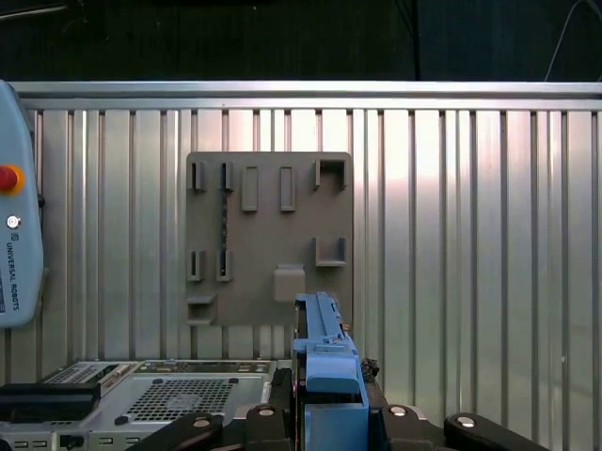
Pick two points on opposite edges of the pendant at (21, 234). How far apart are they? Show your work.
Real span ~ 25.9 cm
Opposite edges: (21, 106), (21, 325)
Span in the image = 325 - 106 = 219 px
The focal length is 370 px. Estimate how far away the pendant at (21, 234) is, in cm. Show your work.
Distance = focal length * real span / span in the image = 370 * 25.9 / 219 = 43.8 cm
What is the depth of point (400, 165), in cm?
47.3
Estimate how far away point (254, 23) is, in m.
1.293
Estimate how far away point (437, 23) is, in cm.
130.1
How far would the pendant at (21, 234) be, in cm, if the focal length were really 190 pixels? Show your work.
Distance = focal length * real span / span in the image = 190 * 25.9 / 219 = 22.5 cm
